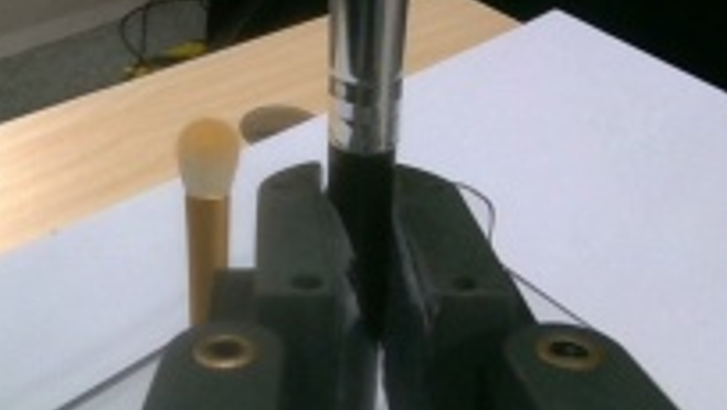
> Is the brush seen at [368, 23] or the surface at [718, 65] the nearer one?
the brush seen at [368, 23]
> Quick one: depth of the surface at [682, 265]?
36.8 centimetres
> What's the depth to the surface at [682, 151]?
44.5 centimetres
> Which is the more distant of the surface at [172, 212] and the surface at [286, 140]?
the surface at [286, 140]
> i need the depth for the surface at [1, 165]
35.2 centimetres
